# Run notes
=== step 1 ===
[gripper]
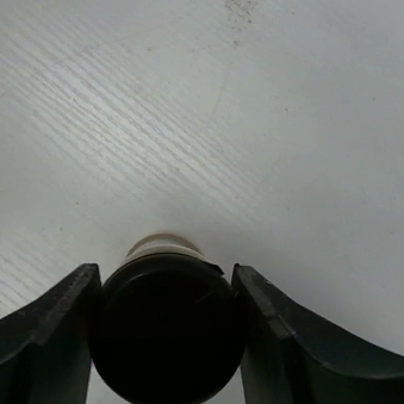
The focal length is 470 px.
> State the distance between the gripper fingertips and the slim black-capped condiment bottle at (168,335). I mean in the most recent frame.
3.6 cm
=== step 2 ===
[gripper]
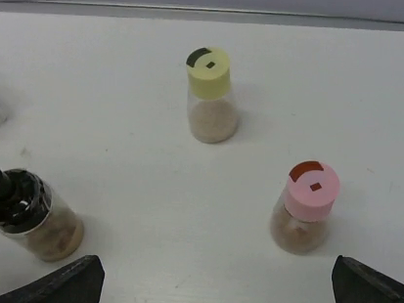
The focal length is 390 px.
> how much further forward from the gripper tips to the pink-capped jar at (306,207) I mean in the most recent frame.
13.9 cm
